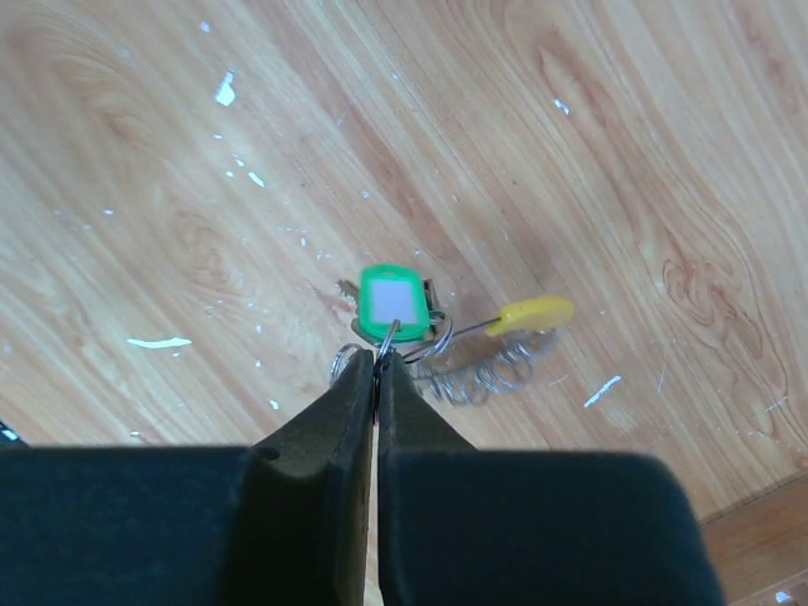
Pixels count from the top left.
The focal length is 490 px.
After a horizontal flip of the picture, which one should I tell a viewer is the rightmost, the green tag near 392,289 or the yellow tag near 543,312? the green tag
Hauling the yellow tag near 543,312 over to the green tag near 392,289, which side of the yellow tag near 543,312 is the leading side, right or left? left
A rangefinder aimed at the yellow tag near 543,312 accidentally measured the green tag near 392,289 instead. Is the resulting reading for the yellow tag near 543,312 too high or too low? too low
